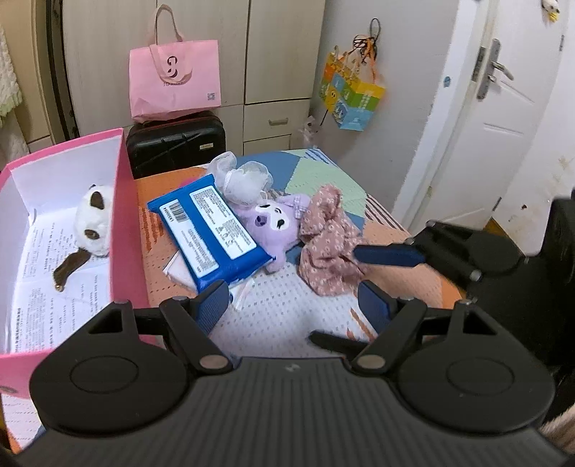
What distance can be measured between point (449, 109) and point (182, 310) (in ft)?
2.818

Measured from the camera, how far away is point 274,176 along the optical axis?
0.423 m

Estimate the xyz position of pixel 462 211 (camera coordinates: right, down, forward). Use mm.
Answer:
(822, -49, 1091)

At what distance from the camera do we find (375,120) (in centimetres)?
86.4

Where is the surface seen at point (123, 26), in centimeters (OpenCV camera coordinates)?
(-56.1, -65.5, 58.3)

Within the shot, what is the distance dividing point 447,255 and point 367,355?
14.0 cm

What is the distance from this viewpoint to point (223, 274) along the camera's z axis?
23.8 cm

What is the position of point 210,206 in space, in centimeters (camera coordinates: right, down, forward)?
(-8.5, -1.7, 27.6)

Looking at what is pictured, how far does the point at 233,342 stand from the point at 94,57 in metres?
0.984

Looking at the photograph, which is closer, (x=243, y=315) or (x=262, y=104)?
(x=243, y=315)

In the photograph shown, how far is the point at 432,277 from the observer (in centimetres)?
30.9

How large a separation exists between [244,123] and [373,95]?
581 mm

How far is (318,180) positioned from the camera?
43.1 centimetres

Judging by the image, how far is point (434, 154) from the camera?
0.772m

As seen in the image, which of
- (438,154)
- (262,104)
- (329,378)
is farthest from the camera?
(262,104)

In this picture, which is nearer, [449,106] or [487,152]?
[449,106]

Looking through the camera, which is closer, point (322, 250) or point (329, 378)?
point (329, 378)

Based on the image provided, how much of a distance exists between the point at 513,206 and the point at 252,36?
1.614 meters

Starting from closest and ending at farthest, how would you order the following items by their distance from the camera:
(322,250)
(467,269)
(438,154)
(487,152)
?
(467,269) → (322,250) → (438,154) → (487,152)

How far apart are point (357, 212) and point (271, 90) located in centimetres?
89.8

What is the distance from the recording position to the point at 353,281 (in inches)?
11.22

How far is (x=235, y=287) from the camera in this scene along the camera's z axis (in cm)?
26.8

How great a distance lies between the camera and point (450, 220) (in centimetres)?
109.3
